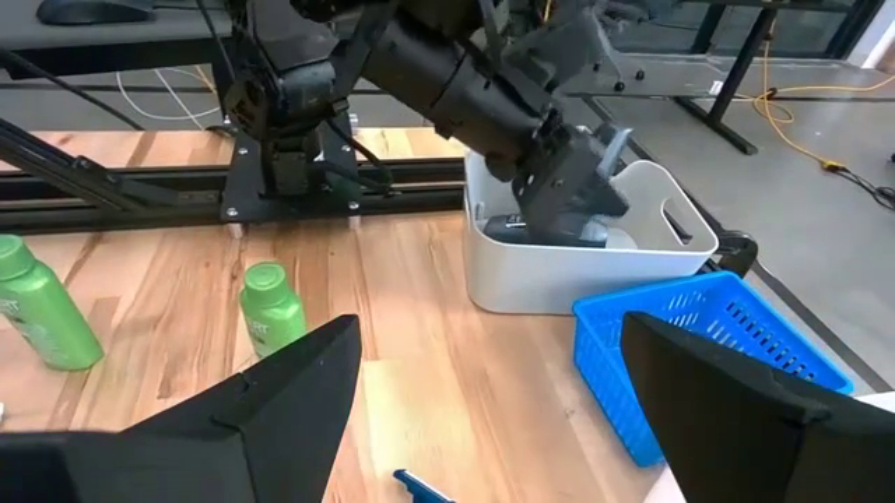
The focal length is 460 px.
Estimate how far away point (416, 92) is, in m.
0.27
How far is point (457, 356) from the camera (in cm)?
34.2
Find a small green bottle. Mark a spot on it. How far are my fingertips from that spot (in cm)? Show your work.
Where the fingertips would meet: pixel (502, 329), depth ≈ 10.9 cm
Small green bottle: pixel (269, 299), depth ≈ 25.0 cm
Ahead = object depth − fingertip depth = 25.0 − 10.9 = 14.1 cm
Right of the fingertips ≈ -11.5 cm
Down from the fingertips ≈ 0.8 cm
Distance = √(ahead² + right² + down²) = √(14.1² + (-11.5)² + 0.8²) = 18.2 cm
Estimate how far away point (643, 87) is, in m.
3.18
